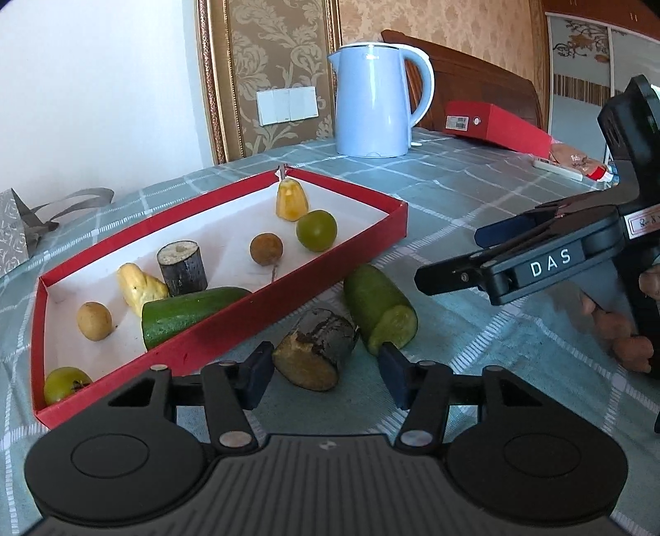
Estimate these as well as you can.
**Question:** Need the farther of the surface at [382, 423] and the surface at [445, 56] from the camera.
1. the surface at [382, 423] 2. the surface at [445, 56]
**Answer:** 2

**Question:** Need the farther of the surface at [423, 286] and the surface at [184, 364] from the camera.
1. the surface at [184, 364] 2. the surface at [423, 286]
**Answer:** 2

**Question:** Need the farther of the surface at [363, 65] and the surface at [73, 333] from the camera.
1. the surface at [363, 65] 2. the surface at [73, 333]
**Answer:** 1

